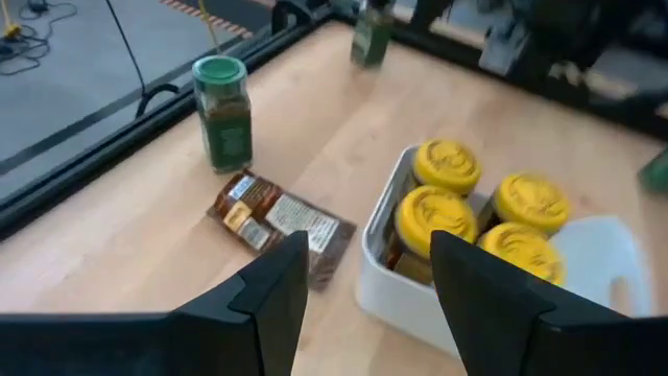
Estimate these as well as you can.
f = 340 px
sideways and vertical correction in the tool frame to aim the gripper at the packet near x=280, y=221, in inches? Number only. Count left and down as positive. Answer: [2.5, 3.1]
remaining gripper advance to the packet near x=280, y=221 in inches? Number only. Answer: 7.5
